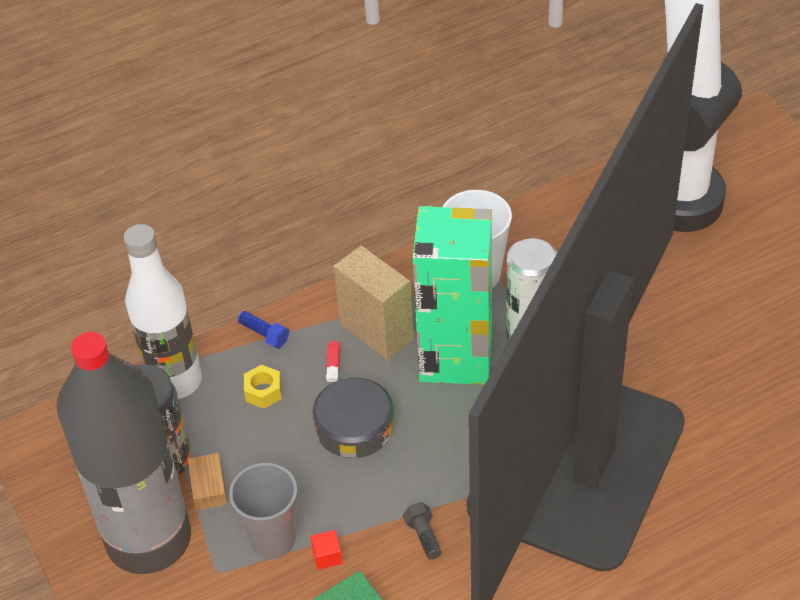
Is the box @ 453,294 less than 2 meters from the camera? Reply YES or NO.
YES

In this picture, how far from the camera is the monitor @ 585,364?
About 1.44 meters

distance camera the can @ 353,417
About 1.62 meters

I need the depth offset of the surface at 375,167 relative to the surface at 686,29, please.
About 1.56 meters

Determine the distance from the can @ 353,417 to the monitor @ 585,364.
About 0.29 meters

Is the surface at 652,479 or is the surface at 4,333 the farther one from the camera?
The surface at 4,333

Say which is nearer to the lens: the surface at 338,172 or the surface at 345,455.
The surface at 345,455

